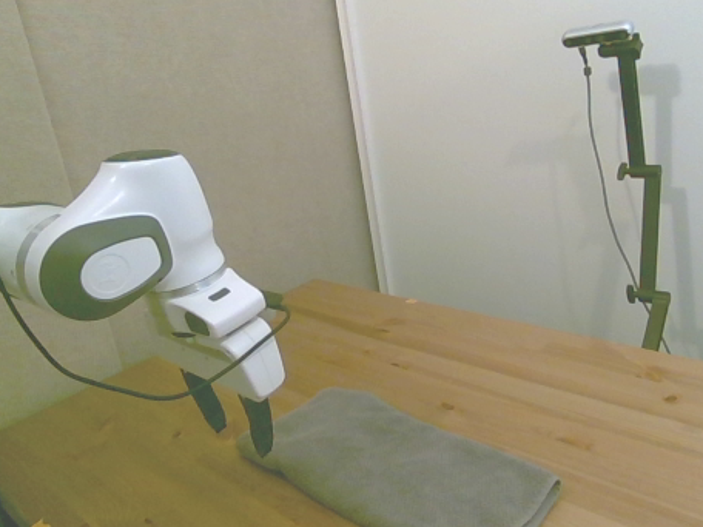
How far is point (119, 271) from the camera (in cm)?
52.2
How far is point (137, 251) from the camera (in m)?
0.531
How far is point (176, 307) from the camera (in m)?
0.591
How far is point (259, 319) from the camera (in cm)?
60.9
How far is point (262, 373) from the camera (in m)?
0.596
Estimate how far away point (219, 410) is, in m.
0.726
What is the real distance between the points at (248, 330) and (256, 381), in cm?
5.0
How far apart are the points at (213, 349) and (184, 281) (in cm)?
8.3
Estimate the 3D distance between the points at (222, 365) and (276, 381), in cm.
6.0
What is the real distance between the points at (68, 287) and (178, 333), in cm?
15.0
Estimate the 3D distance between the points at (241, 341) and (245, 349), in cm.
0.9
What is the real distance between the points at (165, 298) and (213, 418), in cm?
20.3
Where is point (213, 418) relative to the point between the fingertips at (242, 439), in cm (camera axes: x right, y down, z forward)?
-3.8, -2.0, 1.4
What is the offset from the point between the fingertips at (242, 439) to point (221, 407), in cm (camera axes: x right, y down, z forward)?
-3.2, -3.1, 2.1
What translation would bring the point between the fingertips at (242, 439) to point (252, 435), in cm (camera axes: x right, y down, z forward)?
2.3, -2.3, -4.7
